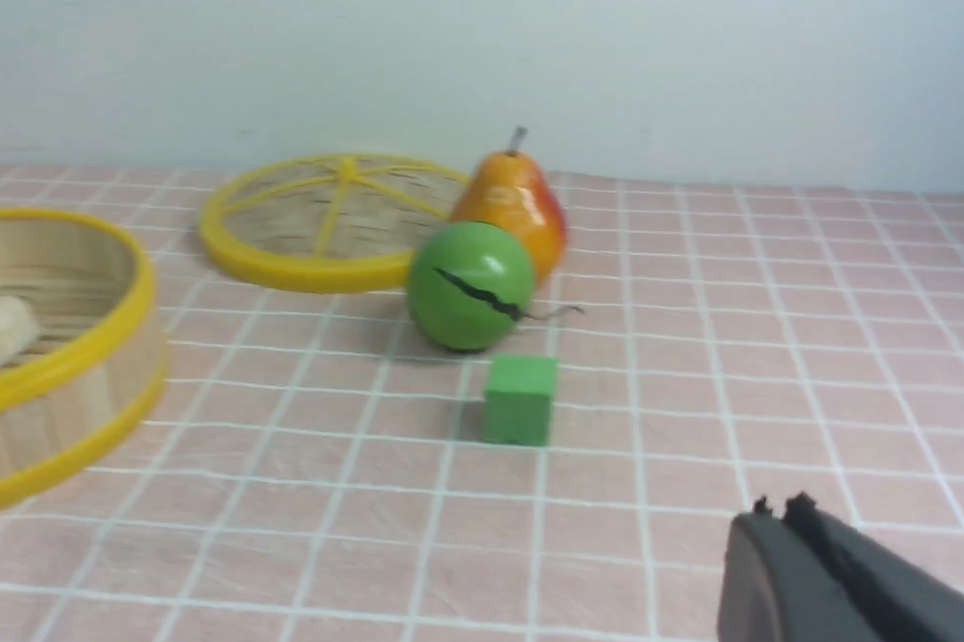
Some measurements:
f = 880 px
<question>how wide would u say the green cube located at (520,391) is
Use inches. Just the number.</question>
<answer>1.3</answer>
